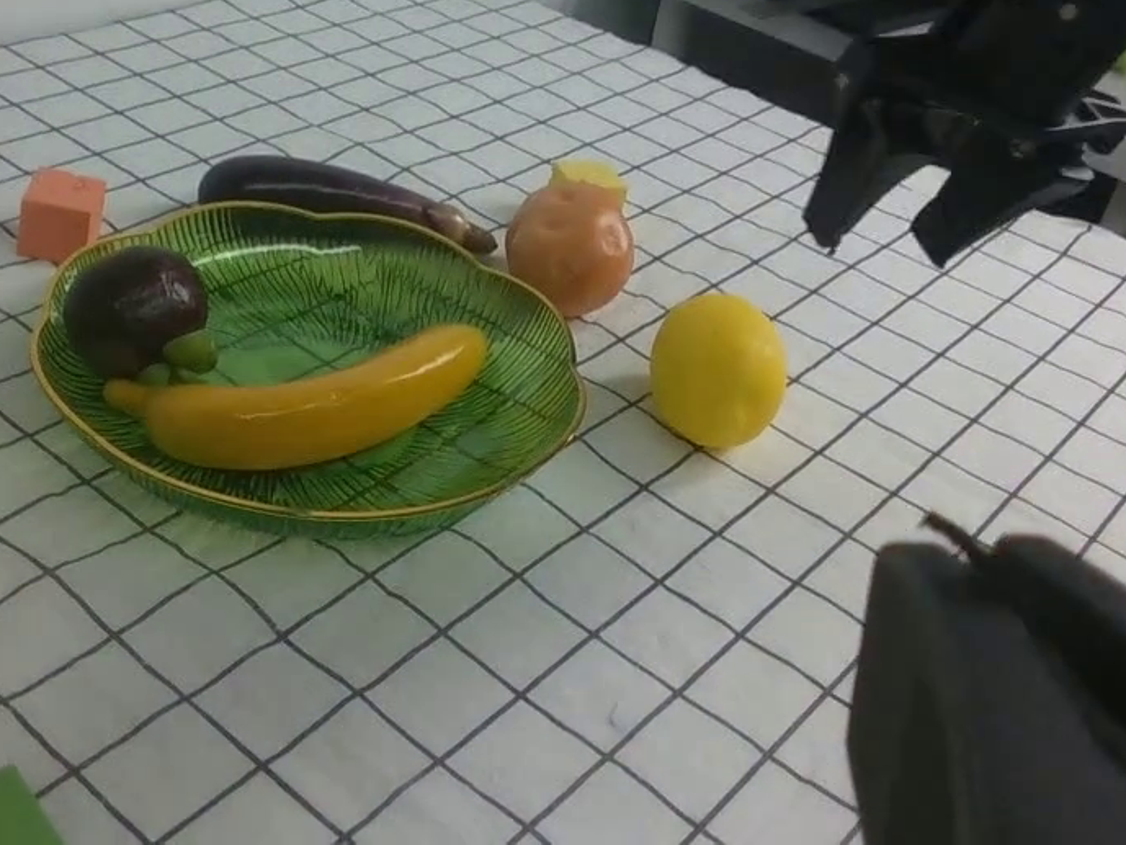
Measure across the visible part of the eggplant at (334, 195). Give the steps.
Physical span ≈ 14.9 cm
Edge pixels: (206, 172), (471, 221)
Span in pixels = √((471 - 206)² + (221 - 172)²) = 269 px
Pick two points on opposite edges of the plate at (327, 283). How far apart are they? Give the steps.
Physical span ≈ 24.5 cm
Edge pixels: (33, 341), (582, 402)
Span in pixels = √((582 - 33)² + (402 - 341)²) = 552 px
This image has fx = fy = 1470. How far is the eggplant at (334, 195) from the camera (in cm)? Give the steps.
Distance = focal length × physical span / span in pixels = 1470 × 14.9 / 269 = 81.4 cm
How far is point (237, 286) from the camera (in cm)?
75.7
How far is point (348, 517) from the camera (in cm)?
56.7
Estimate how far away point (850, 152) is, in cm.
61.0
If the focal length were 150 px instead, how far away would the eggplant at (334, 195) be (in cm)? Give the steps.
Distance = focal length × physical span / span in pixels = 150 × 14.9 / 269 = 8.3 cm
